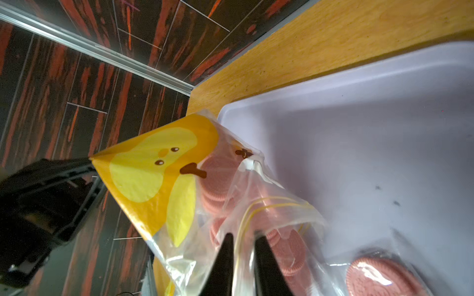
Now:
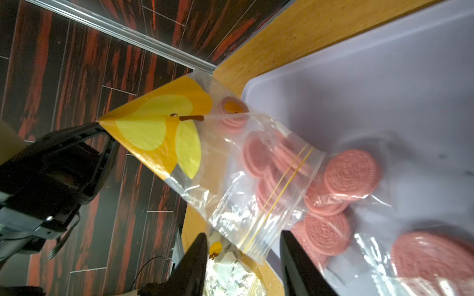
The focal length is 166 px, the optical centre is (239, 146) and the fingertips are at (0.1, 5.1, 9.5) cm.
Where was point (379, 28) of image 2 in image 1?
[329, 76]
